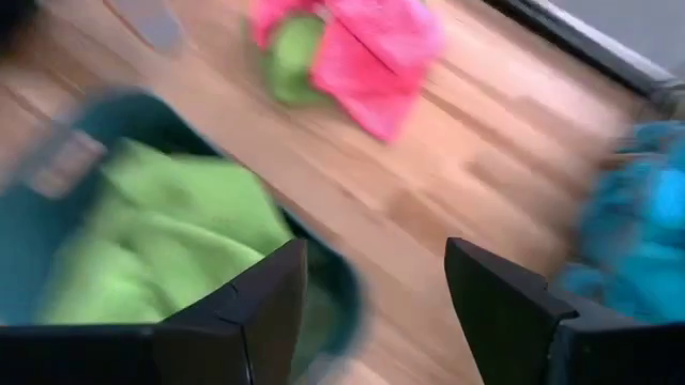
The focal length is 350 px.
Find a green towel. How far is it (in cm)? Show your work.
Pixel: (184, 224)
Opposite edges: (50, 296), (242, 168)
Apparent span = √((242 − 50)² + (296 − 168)²) = 231 px
True span ≈ 18.7 cm
Distance from the camera = focal length × true span ÷ apparent span = 350 × 18.7 ÷ 231 = 28.3 cm
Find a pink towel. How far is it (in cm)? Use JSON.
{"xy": [381, 42], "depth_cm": 34.3}
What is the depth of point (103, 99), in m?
0.260
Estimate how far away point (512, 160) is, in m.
0.377
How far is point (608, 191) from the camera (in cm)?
33.3
